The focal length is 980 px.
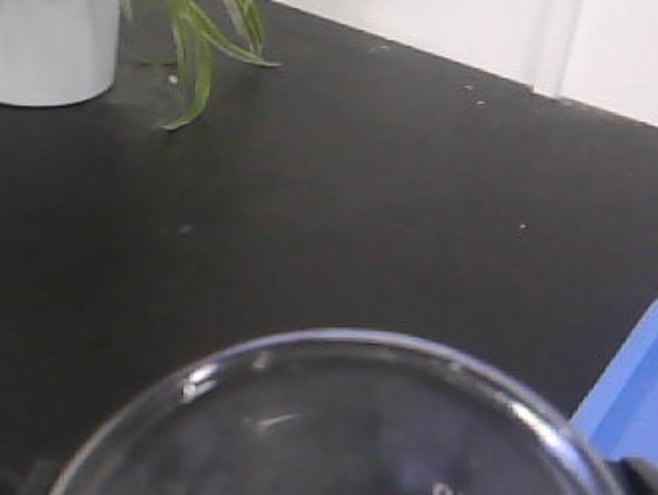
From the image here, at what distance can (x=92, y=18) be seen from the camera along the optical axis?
875mm

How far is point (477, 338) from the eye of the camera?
0.650 metres

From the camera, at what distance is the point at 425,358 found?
0.112 m

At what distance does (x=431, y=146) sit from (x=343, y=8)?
1.104 feet

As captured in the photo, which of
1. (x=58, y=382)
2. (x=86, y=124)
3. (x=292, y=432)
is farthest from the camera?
(x=86, y=124)

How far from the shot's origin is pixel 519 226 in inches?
31.03

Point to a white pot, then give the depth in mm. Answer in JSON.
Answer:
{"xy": [42, 26], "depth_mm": 851}

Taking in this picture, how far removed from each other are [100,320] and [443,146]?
0.393 meters

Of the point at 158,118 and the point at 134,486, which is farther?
the point at 158,118

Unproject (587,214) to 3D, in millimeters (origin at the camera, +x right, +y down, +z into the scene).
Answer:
(213, -27, 813)

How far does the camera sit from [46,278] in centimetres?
67.2

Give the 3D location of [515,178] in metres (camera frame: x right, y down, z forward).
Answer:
(0.163, -0.060, 0.860)

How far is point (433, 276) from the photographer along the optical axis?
71.1 centimetres

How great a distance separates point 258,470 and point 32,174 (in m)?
0.733

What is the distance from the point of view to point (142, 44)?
41.45 inches

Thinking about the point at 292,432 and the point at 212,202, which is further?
the point at 212,202

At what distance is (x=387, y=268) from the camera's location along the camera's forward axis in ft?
2.352

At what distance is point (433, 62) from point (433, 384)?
1.009 meters
